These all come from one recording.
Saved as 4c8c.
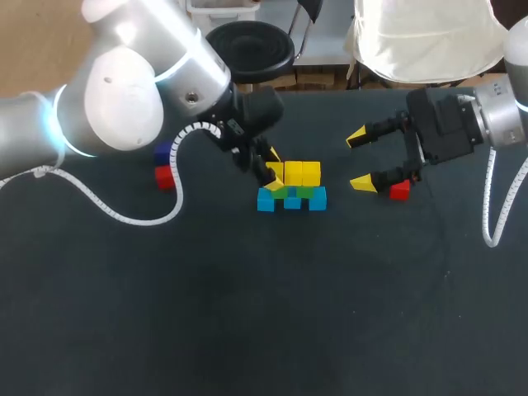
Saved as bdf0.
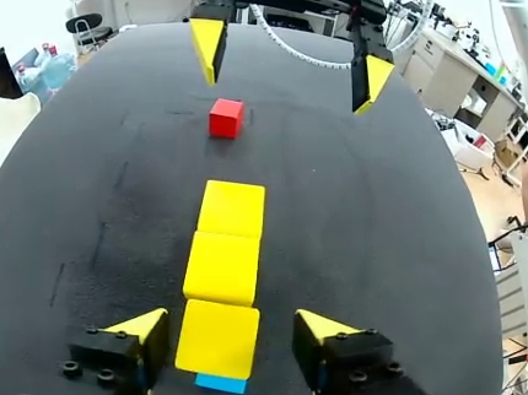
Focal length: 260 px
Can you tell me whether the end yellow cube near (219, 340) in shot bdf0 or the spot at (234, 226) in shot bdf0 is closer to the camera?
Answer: the end yellow cube near (219, 340) in shot bdf0
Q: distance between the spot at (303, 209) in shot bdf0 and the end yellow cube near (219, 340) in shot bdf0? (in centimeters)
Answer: approximately 16.8 centimeters
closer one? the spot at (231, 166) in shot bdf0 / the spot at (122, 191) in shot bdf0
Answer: the spot at (122, 191) in shot bdf0
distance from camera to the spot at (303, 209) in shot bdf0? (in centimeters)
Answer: approximately 24.3 centimeters
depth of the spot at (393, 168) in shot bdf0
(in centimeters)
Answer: approximately 30.0 centimeters
